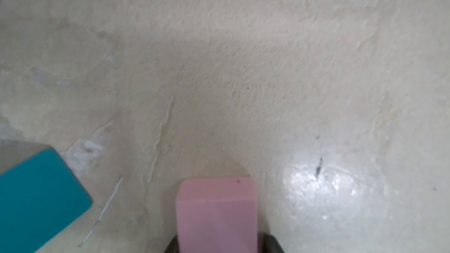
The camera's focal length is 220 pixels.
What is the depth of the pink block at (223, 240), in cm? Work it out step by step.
Actual size ≈ 2.9 cm
Edges: (178, 241), (257, 240)
Size in pixels = √((257 − 178)² + (241 − 240)²) = 79 px
Depth = focal length × actual size / size in pixels = 220 × 2.9 / 79 = 8.1 cm
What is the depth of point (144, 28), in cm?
8.1
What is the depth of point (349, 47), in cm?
8.1
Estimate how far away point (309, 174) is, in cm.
9.1
